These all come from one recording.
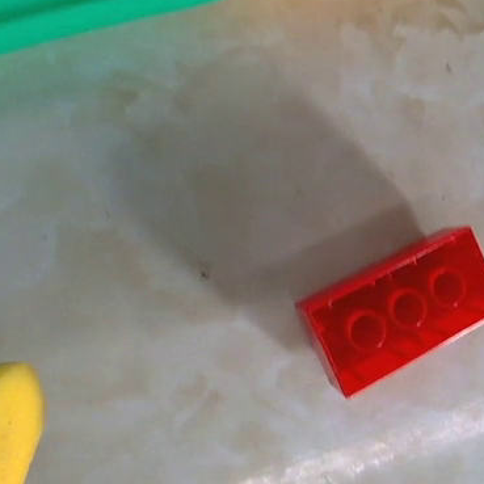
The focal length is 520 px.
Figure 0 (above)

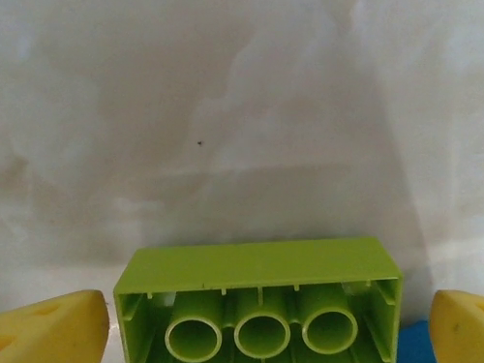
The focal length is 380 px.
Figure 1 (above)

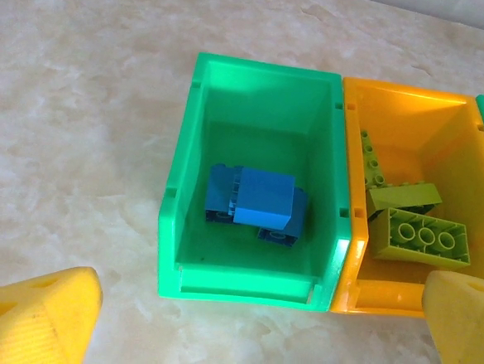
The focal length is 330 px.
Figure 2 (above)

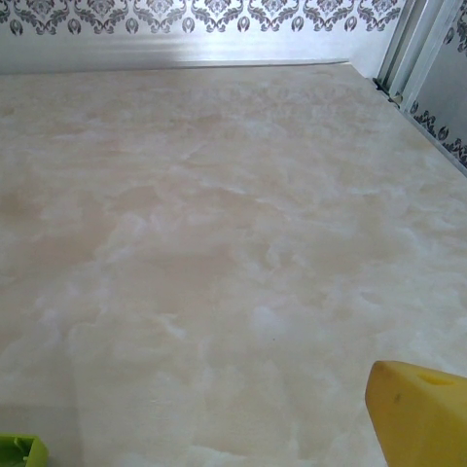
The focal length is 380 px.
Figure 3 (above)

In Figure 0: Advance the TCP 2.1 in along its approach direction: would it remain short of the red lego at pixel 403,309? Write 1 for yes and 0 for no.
1
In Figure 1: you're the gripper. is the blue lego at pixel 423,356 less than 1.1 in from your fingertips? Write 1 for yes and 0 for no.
0
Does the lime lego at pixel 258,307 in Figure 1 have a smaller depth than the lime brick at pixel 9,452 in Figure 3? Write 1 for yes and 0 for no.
1
